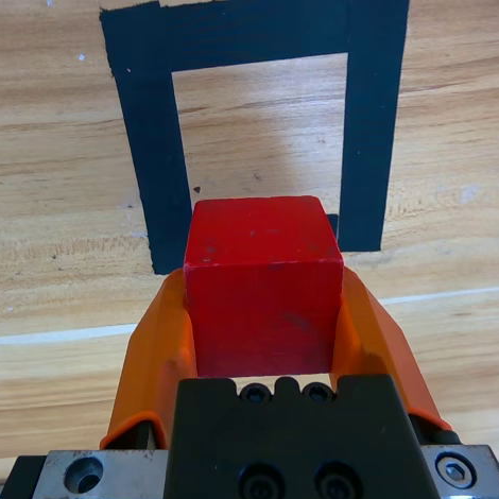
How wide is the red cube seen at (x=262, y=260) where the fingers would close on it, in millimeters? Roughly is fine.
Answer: 39 millimeters.
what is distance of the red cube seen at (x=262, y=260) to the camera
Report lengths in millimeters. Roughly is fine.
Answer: 103 millimeters.
